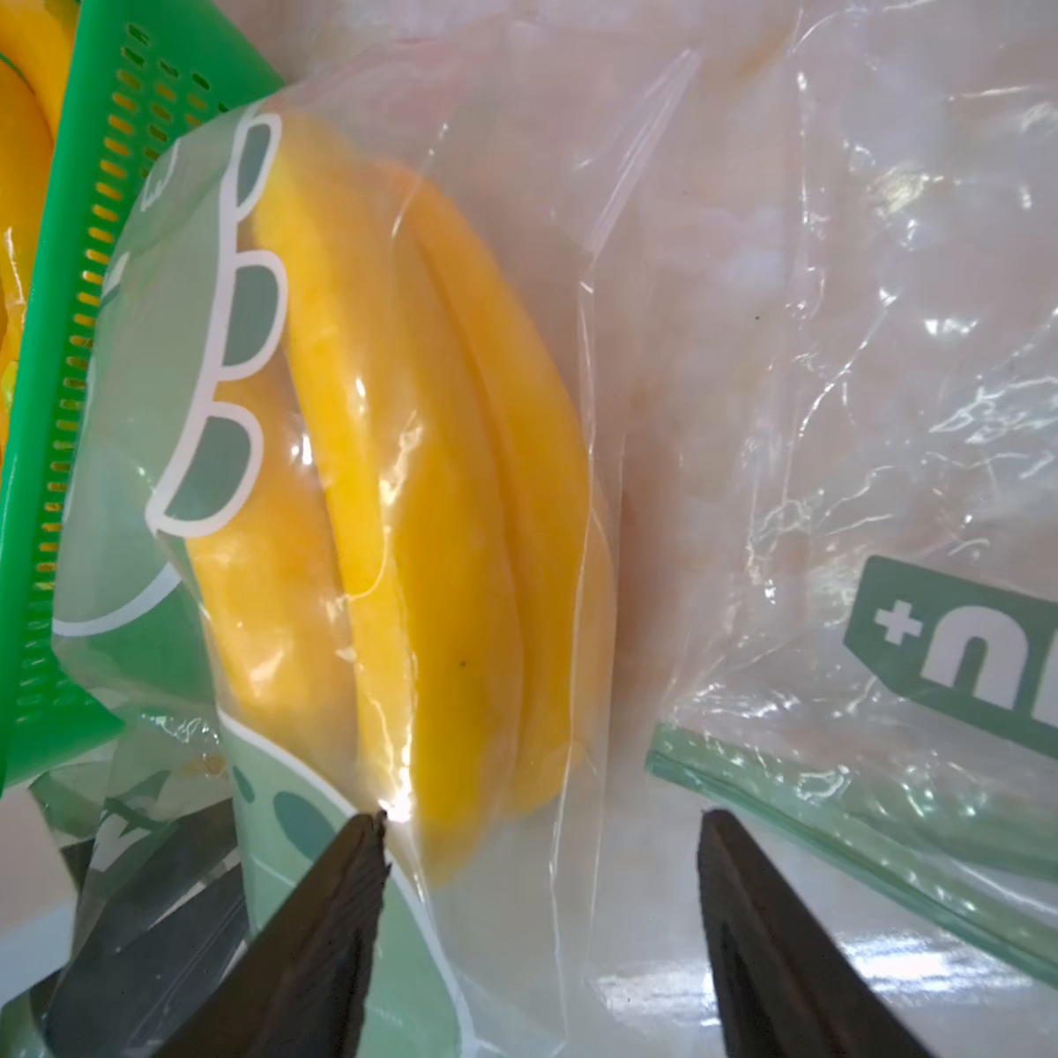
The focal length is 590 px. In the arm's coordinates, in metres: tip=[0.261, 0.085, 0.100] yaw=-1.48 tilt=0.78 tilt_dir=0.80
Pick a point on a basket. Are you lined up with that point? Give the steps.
Basket: pixel (41, 384)
Where the gripper would land if it went straight down: (690, 740)
Error right in the image ≈ -0.191 m
Error up in the image ≈ 0.101 m
Image right, in the arm's axes = (cos(yaw), sin(yaw)) = (cos(-1.48), sin(-1.48)) = (0.091, -0.996)
Image up, in the arm's axes = (-sin(yaw), cos(yaw)) = (0.996, 0.091)
Move = error right · image right + error up · image up = -0.191 · (0.091, -0.996) + 0.101 · (0.996, 0.091) = (0.083, 0.199) m
Goal = tip + move = (0.261, 0.085) + (0.083, 0.199) = (0.344, 0.284) m
Length of the move = √(0.083² + 0.199²) = 0.216 m
Lined up (within 0.02 m)? 0.216 ≥ 0.02, so no
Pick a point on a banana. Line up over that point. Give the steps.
Banana: pixel (415, 513)
Where the gripper would land if it went straight down: (690, 740)
Error right in the image ≈ -0.023 m
Error up in the image ≈ 0.052 m
Image right, in the arm's axes = (cos(yaw), sin(yaw)) = (cos(-1.48), sin(-1.48)) = (0.091, -0.996)
Image up, in the arm's axes = (-sin(yaw), cos(yaw)) = (0.996, 0.091)
Move = error right · image right + error up · image up = -0.023 · (0.091, -0.996) + 0.052 · (0.996, 0.091) = (0.050, 0.028) m
Goal = tip + move = (0.261, 0.085) + (0.050, 0.028) = (0.311, 0.113) m
Length of the move = √(0.050² + 0.028²) = 0.057 m
Lined up before the move (within 0.02 m)? 0.057 ≥ 0.02, so no
